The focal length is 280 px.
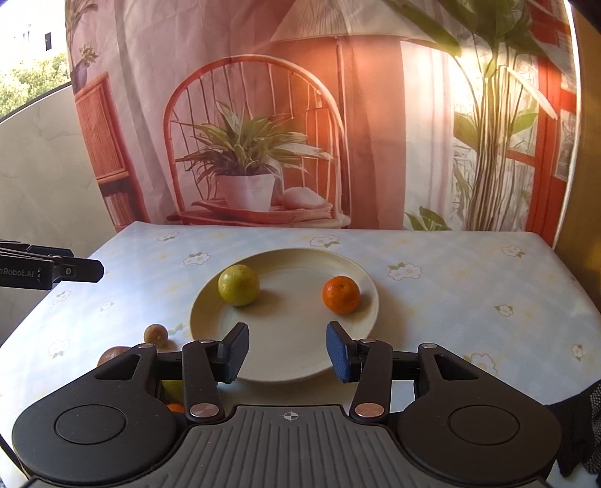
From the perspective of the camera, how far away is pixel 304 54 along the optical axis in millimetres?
387

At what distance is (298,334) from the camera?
272 millimetres

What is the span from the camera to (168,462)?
0.130ft

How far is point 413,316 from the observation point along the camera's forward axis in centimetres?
27.2

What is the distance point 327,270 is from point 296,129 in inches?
11.42

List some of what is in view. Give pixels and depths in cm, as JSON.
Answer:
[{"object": "small brown fruit", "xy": [155, 335], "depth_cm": 26.8}, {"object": "cream plate", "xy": [300, 360], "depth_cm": 24.4}, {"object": "green fruit", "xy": [238, 285], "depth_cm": 29.8}, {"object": "orange tangerine", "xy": [340, 295], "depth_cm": 27.2}]

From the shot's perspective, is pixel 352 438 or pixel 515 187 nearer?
pixel 352 438

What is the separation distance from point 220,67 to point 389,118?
32.9 centimetres

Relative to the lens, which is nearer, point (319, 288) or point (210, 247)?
point (319, 288)

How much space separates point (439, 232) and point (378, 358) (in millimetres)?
400

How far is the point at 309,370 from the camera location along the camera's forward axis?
22.5 cm

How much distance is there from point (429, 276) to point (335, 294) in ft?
0.455

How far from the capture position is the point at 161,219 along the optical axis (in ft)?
2.295

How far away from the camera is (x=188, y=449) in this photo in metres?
0.044

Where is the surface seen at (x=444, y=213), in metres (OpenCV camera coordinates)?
(0.311, -0.097, 0.495)

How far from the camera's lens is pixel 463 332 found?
239 mm

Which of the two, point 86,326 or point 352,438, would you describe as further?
point 86,326

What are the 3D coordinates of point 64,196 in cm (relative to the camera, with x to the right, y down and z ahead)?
(-83.0, -24.1, 77.7)
